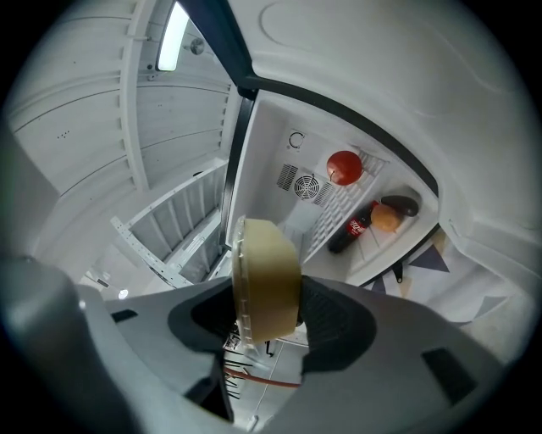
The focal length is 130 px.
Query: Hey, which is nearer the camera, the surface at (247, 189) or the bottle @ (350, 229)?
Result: The surface at (247, 189).
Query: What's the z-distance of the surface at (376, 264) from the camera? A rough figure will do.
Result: 277 mm.
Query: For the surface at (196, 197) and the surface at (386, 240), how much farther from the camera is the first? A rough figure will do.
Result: 817 mm.
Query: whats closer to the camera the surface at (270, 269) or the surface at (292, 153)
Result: The surface at (270, 269).
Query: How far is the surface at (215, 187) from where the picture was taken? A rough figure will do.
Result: 1362 mm.
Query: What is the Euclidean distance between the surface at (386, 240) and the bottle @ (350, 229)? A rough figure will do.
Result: 127 mm.
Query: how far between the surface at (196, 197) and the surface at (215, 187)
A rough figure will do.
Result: 318 mm.
